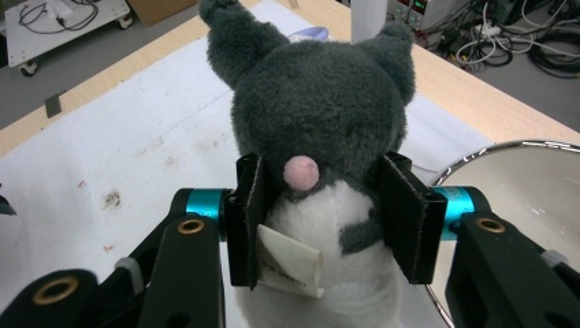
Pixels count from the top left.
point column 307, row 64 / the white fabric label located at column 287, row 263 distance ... 5.5cm
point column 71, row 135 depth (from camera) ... 38.4cm
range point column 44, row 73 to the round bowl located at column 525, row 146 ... 202.9cm
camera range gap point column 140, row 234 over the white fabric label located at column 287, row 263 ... 22.1cm
